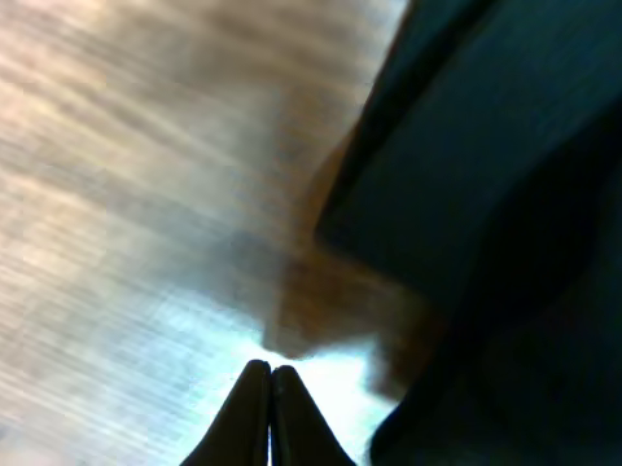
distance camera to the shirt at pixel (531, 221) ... 9 cm
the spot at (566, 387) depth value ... 10 cm
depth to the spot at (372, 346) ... 10 cm
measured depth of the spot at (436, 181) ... 9 cm
